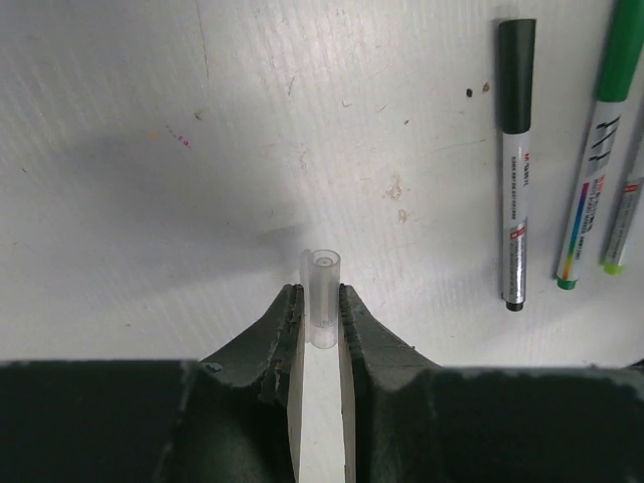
1. What is the direct line distance between the spot at <605, 351> and the spot at <556, 198> in mm? A rough figure will do. Digits only.
149
2. Along the viewing direction, how far away is the spot at <196, 58> in mm? A rough figure will do. Digits only.
123
3. Give me the depth of the spot at <57, 183>. [mm] A rough figure will do. Digits only.
128
4. The spot at <578, 136> closer than 80 millimeters to the lens?
No.
5. I want to know how far the spot at <57, 183> is from the spot at <15, 262>. [mm] A rough figure will do. Digits only.
34
6. Between the spot at <605, 351> and the spot at <483, 199>, which is at greater depth?
spot at <605, 351>
7. Give me the depth of the spot at <15, 262>. [mm] A rough figure will do. Digits only.
135
